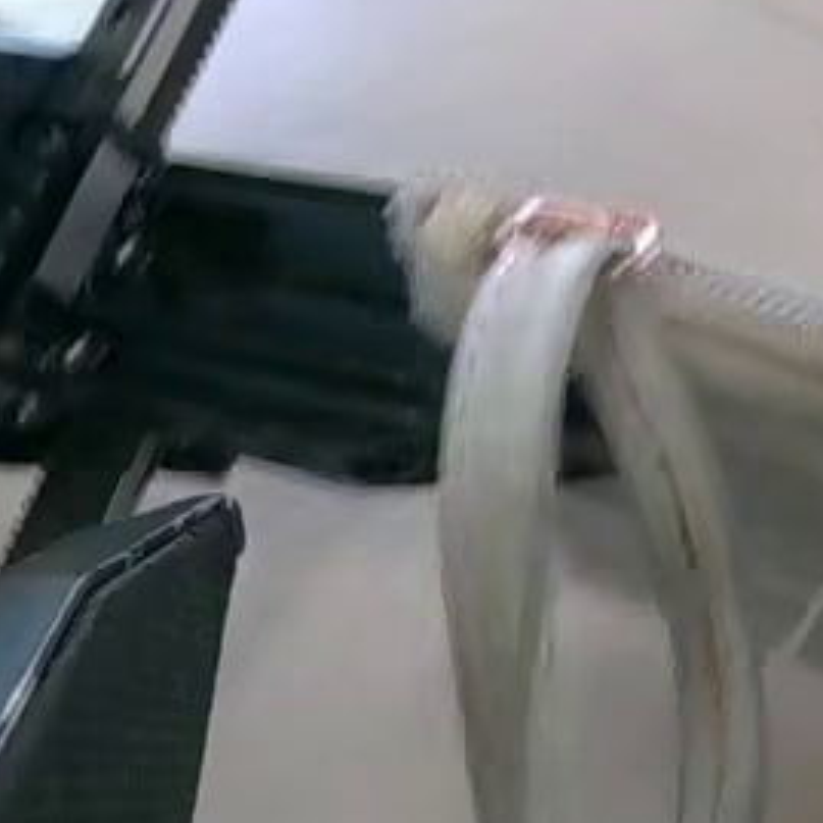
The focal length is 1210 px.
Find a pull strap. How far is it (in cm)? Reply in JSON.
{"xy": [558, 307], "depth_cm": 10.2}
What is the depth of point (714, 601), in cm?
11.1
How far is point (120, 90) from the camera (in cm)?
13.5
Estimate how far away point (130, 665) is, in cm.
7.9
